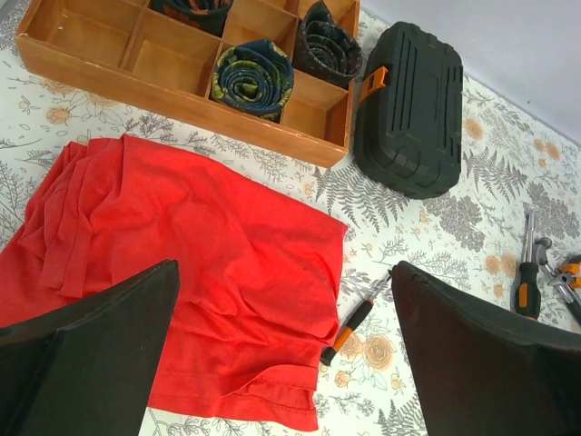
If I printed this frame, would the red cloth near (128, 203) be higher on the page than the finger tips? yes
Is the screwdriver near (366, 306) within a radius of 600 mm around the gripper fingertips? yes
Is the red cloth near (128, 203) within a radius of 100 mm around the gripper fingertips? no
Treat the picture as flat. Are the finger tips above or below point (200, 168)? below
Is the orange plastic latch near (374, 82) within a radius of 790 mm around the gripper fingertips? yes
